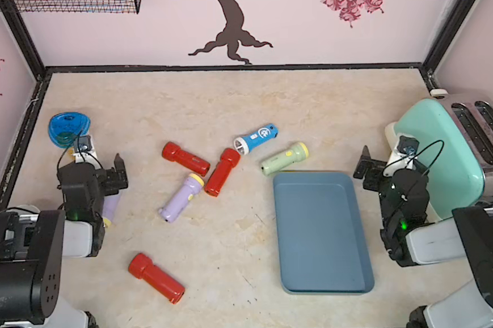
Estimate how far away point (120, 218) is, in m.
0.93
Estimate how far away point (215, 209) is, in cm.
94.8
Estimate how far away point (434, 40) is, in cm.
121.9
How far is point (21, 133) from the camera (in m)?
1.14
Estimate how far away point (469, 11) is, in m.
1.10
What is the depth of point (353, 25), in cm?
119.5
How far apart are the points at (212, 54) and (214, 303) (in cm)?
69.8
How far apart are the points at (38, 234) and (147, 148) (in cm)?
57.4
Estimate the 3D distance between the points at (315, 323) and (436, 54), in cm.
84.9
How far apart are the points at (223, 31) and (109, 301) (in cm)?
75.0
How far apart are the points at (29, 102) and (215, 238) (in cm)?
70.3
